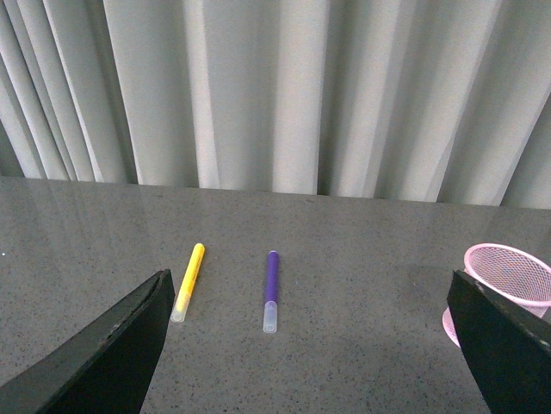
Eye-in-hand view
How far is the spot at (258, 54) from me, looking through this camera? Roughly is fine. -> approximately 57 cm
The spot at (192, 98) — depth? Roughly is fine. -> approximately 59 cm
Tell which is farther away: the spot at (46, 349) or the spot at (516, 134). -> the spot at (516, 134)
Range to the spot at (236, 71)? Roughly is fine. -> approximately 56 cm
